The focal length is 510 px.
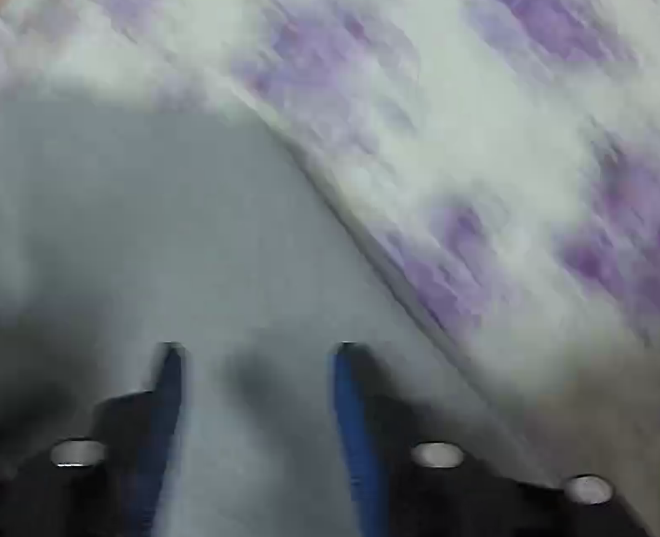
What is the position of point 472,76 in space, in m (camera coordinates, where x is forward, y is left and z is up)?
(0.166, -0.051, 0.066)

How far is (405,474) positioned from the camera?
0.261 ft

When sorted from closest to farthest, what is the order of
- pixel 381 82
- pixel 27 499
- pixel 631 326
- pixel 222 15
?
pixel 27 499, pixel 631 326, pixel 381 82, pixel 222 15

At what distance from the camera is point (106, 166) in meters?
0.19

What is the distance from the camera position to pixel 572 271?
5.86 inches

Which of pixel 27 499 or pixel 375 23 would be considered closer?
pixel 27 499

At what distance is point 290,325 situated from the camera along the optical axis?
0.527 feet

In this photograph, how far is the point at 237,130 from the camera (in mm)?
190

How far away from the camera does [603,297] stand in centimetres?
14.4

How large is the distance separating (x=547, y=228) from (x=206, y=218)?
0.12m

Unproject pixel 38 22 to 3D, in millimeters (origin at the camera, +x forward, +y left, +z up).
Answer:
(294, 206, 175)

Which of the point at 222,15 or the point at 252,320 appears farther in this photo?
the point at 222,15

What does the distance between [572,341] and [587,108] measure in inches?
2.99

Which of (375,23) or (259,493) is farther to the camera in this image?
(375,23)

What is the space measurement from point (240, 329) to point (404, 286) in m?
0.06

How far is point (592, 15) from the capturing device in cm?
15.3

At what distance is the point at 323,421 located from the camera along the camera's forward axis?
150 millimetres

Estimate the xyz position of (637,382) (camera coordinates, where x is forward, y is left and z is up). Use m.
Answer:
(0.135, -0.095, -0.036)

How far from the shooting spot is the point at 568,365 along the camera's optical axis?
0.473 ft

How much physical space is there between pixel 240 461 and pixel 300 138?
11.8 cm

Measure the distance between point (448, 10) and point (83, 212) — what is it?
167 mm

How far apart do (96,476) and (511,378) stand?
12.0 cm

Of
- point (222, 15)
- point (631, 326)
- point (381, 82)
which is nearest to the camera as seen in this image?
point (631, 326)
